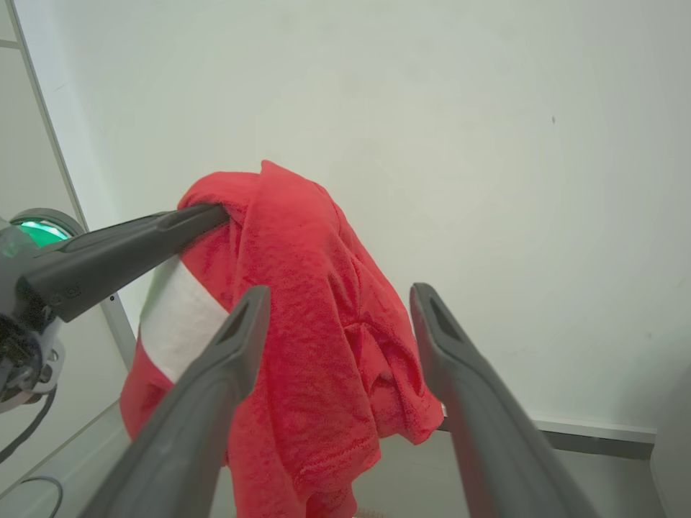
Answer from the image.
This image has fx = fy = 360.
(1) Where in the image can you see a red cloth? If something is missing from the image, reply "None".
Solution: <294, 288>
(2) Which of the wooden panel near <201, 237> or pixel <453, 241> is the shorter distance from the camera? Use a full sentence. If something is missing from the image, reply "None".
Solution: None
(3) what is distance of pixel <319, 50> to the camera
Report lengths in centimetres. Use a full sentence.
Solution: Looking through the camera, pixel <319, 50> is about 57.2 centimetres away.
